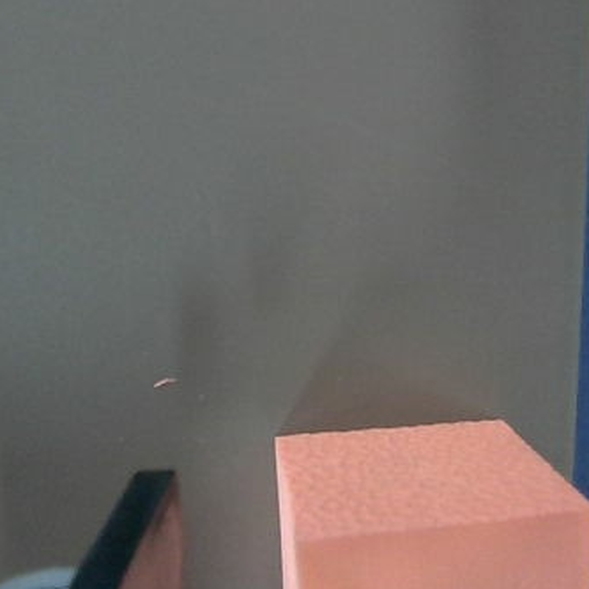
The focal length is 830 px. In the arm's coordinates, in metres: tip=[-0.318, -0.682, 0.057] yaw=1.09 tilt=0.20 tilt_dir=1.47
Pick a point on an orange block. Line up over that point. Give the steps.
Orange block: at (441, 547)
Spot straight below the gripper: (417, 480)
Gap right in the image ≈ 0.001 m
Gap up in the image ≈ -0.007 m
Image right, in the arm's axes = (cos(yaw), sin(yaw)) = (cos(1.09), sin(1.09)) = (0.462, 0.887)
Image up, in the arm's axes = (-sin(yaw), cos(yaw)) = (-0.887, 0.462)
Move = gap right · image right + gap up · image up = 0.001 · (0.462, 0.887) + (-0.007) · (-0.887, 0.462) = (0.007, -0.002) m
Goal = tip + move = (-0.318, -0.682) + (0.007, -0.002) = (-0.311, -0.684) m
Distance to move = √(0.007² + (-0.002)²) = 0.007 m
Lined up already (within 0.02 m)? 0.007 < 0.02, so yes
